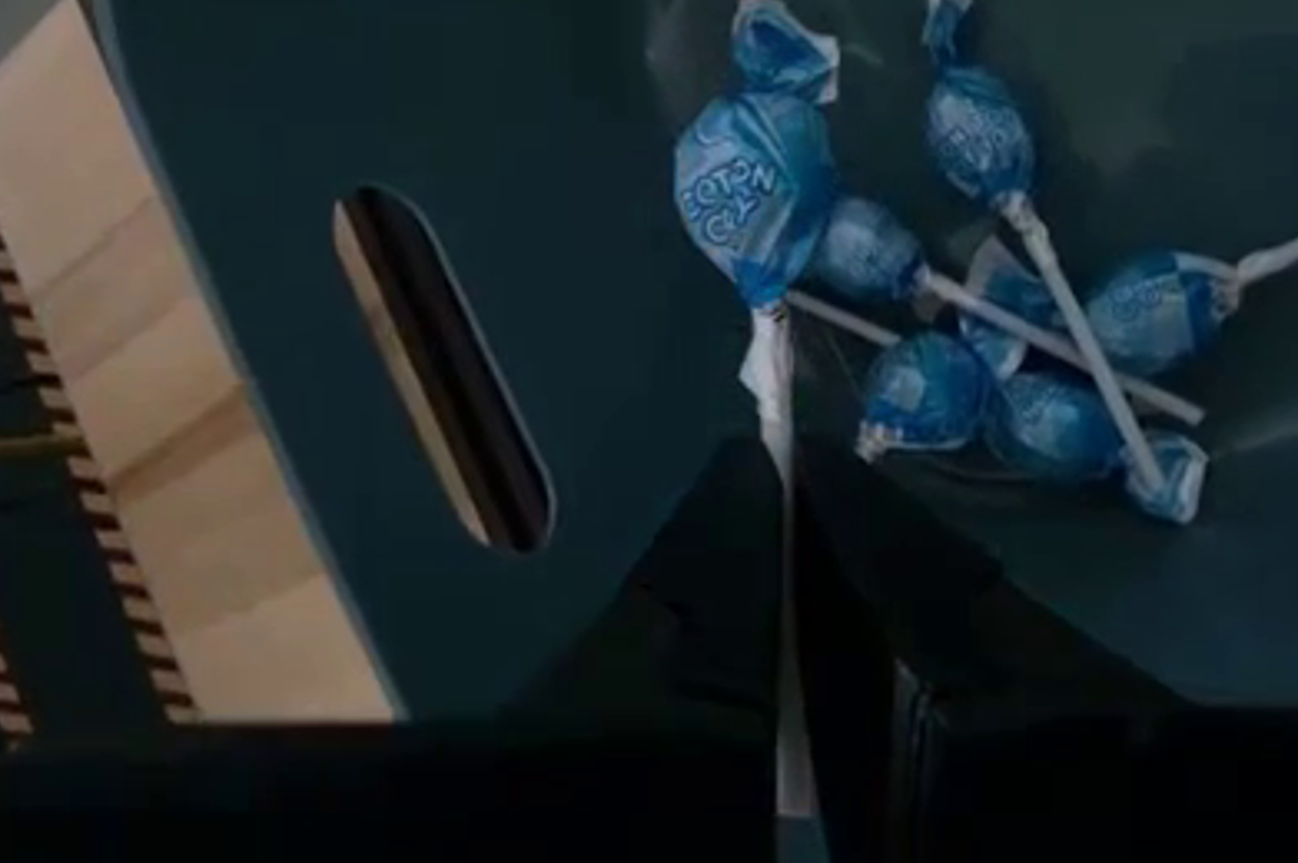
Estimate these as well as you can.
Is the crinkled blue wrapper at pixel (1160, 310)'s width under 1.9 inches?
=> Yes.
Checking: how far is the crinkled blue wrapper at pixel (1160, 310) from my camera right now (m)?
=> 0.181 metres.
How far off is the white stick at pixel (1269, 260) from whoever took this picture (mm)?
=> 180 millimetres.
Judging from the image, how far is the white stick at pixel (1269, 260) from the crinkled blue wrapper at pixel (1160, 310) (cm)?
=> 2.0 centimetres.
